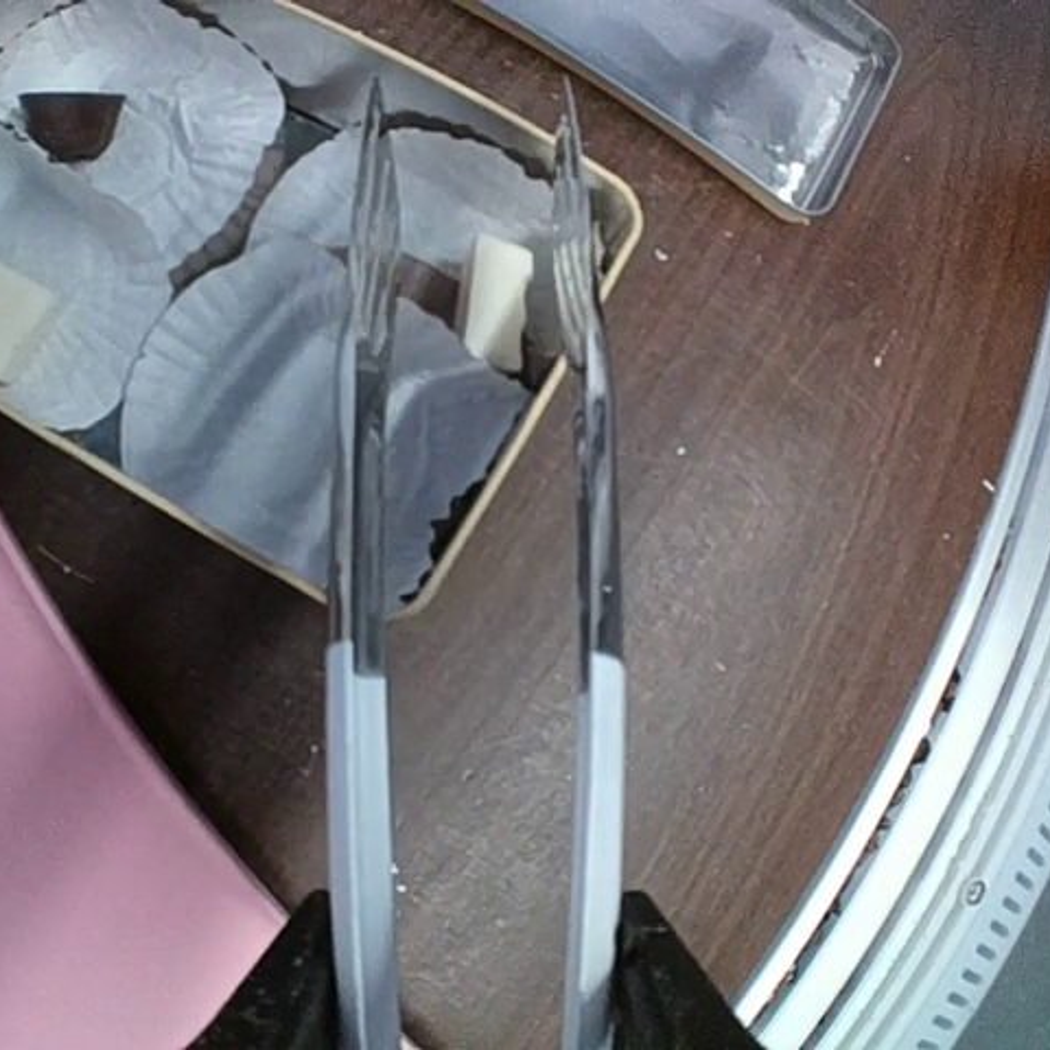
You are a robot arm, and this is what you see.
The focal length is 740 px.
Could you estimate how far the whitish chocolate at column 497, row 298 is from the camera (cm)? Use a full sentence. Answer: From the viewpoint of this photo, the whitish chocolate at column 497, row 298 is 17.2 centimetres away.
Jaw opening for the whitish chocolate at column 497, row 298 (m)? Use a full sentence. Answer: For the whitish chocolate at column 497, row 298, the width is 0.016 metres.
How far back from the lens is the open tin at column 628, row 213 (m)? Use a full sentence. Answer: The z-distance from the camera to the open tin at column 628, row 213 is 0.154 metres.
